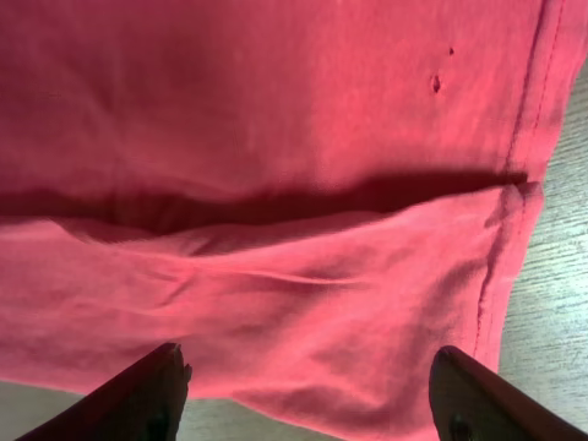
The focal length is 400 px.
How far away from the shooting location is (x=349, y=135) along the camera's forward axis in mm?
148

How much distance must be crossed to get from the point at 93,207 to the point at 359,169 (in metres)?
0.117

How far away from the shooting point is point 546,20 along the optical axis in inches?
4.90

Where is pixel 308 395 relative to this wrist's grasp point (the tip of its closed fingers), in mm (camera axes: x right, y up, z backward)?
(4, -53, -104)

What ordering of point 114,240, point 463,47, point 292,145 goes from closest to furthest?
point 463,47 → point 292,145 → point 114,240

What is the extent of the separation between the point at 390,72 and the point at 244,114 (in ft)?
0.182

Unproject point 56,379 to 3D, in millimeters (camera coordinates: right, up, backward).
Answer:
(-131, -88, -222)

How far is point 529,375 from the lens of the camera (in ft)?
0.583

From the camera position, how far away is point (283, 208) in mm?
163

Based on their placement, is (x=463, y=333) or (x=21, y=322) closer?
(x=463, y=333)

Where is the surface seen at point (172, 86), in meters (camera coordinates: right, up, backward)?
(-0.046, 0.051, -0.152)

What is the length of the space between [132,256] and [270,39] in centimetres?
11.1

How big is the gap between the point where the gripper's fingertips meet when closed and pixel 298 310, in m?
0.081

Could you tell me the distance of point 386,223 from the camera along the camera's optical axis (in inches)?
6.02

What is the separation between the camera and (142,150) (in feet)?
0.538

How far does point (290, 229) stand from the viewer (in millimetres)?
162

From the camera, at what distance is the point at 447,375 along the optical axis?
3.31 inches

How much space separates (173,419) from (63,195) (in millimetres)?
129

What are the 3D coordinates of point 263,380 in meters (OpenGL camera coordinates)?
(-0.015, -0.080, -0.198)

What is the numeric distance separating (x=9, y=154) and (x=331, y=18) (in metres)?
0.148

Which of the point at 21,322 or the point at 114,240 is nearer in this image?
the point at 114,240

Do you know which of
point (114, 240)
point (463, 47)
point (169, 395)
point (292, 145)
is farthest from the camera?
point (114, 240)

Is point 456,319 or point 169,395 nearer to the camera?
point 169,395

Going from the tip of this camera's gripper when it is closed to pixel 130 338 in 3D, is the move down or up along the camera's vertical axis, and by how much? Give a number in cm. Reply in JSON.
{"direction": "down", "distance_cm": 2.5}

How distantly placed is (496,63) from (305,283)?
111 mm

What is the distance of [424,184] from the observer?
0.150 metres

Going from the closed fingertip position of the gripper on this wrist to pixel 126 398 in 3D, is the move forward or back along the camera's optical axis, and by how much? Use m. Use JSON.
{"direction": "back", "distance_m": 0.028}
